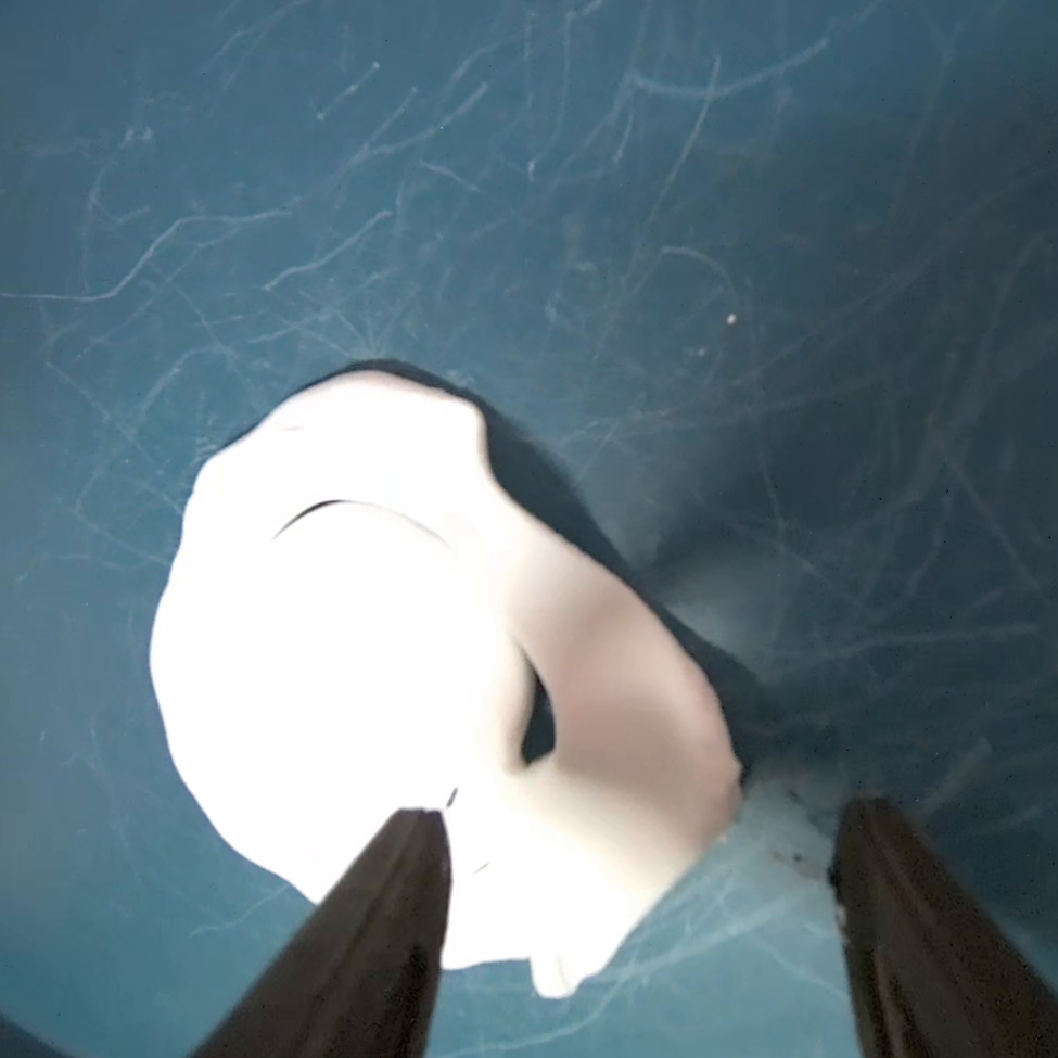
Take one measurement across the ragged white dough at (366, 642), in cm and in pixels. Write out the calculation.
Real size ~ 10.7 cm
Endpoints: (209, 462), (623, 938)
Size in the image = sqrt((623 - 209)**2 + (938 - 462)**2) = 631 px
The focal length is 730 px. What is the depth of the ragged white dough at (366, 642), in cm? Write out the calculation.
Depth = focal length * real size / size in the image = 730 * 10.7 / 631 = 12.4 cm
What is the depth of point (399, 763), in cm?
12.7
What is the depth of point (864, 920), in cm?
8.5
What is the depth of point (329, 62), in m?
0.117
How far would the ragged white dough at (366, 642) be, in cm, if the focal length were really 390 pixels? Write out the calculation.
Depth = focal length * real size / size in the image = 390 * 10.7 / 631 = 6.6 cm
